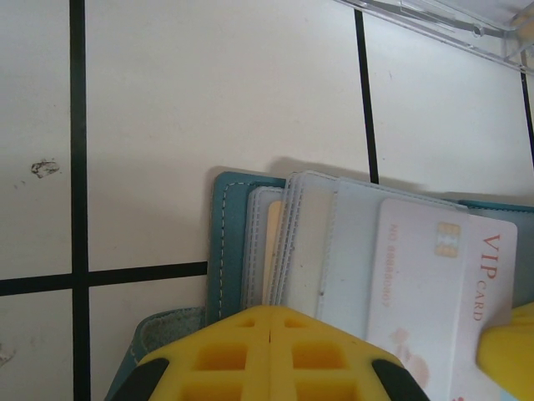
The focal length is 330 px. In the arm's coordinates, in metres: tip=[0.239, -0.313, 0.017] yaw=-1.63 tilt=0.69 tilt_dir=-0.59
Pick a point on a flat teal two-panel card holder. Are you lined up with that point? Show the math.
Flat teal two-panel card holder: at (225, 242)
Spot straight below the gripper: (256, 315)
Error right in the picture ~ -0.011 m
Error up in the picture ~ 0.022 m
Picture right, in the arm's axes = (cos(yaw), sin(yaw)) = (cos(-1.63), sin(-1.63)) = (-0.059, -0.998)
Picture up, in the arm's axes = (-sin(yaw), cos(yaw)) = (0.998, -0.059)
Move = error right * picture right + error up * picture up = -0.011 * (-0.059, -0.998) + 0.022 * (0.998, -0.059) = (0.023, 0.010) m
Target = tip + move = (0.239, -0.313) + (0.023, 0.010) = (0.262, -0.303) m
Length of the move = sqrt(0.023**2 + 0.010**2) = 0.025 m
Lined up (within 0.02 m)? 0.025 >= 0.02, so no
